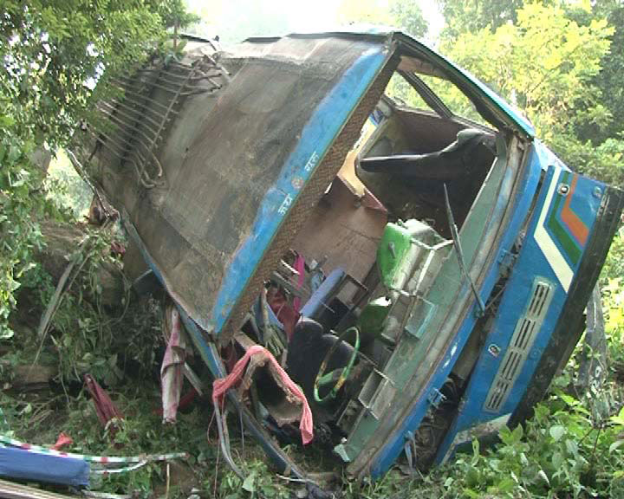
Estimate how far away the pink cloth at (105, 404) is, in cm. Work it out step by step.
Endpoints: (86, 374), (115, 432)
Actual span ≈ 33.2 cm
Span in pixels = √((115 − 86)² + (432 − 374)²) = 65 px
Focal length ≈ 610 px
Depth = focal length × actual span ÷ span in pixels = 610 × 33.2 ÷ 65 = 311.6 cm
